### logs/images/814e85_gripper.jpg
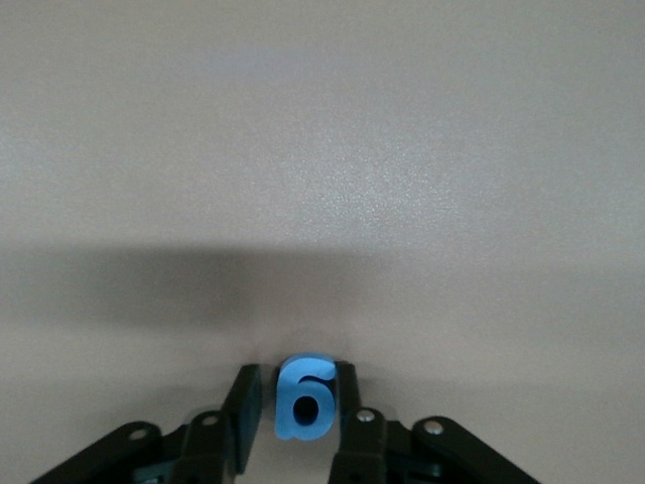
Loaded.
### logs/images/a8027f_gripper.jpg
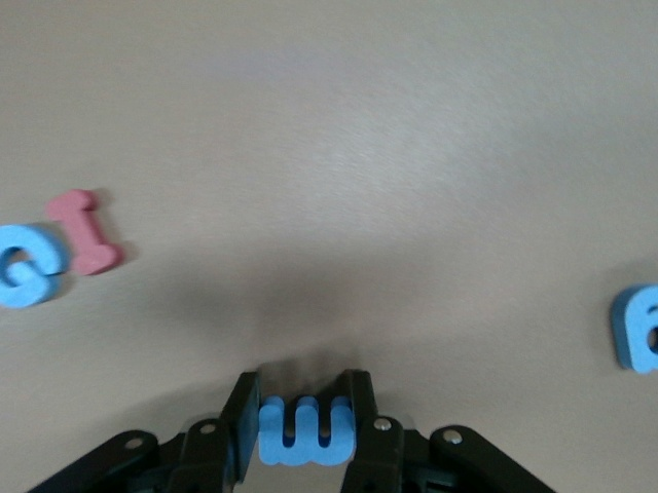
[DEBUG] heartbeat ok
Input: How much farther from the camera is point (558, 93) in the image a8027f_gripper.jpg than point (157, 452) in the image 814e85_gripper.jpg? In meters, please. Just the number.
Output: 0.043
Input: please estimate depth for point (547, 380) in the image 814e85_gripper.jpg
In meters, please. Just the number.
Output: 0.162
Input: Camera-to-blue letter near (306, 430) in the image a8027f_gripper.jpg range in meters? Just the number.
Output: 0.148
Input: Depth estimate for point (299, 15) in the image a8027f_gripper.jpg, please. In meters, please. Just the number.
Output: 0.149
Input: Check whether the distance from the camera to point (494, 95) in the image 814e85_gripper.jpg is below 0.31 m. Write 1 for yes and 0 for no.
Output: 1
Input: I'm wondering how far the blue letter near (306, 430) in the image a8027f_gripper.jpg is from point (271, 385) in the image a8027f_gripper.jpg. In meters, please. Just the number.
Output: 0.023
